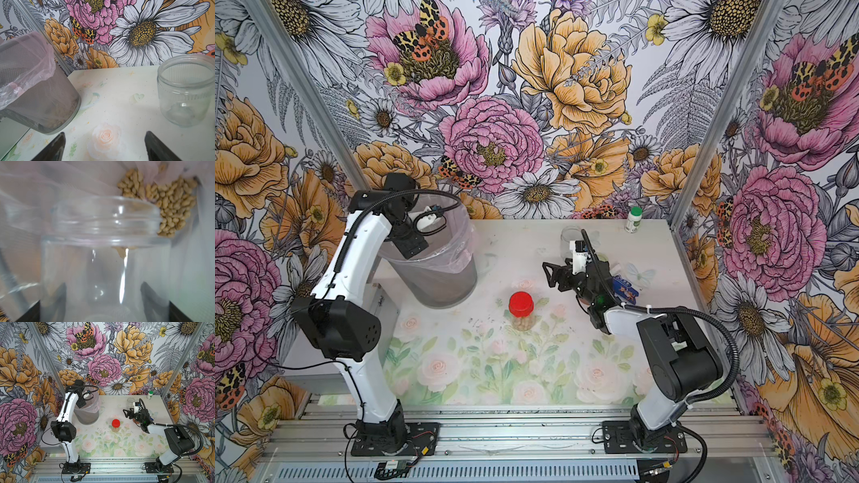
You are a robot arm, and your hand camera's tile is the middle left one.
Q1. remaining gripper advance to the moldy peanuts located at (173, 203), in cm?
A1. 17.4

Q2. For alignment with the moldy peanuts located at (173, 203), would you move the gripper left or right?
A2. right

